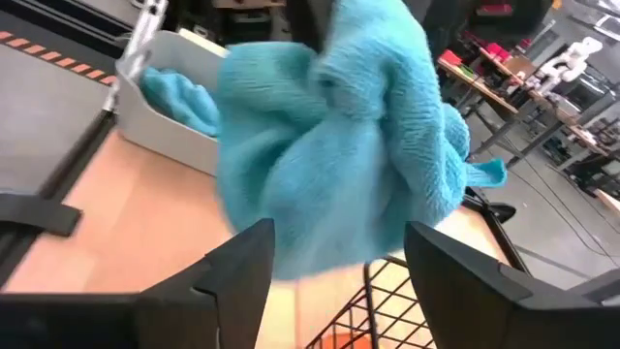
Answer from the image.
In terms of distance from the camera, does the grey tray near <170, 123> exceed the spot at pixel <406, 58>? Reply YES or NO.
YES.
